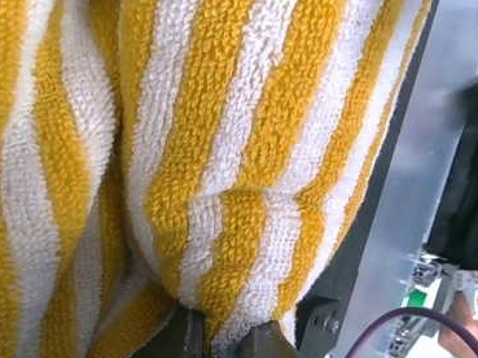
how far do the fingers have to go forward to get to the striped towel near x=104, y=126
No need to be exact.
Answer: 17 mm.
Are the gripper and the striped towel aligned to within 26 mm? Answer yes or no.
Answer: no
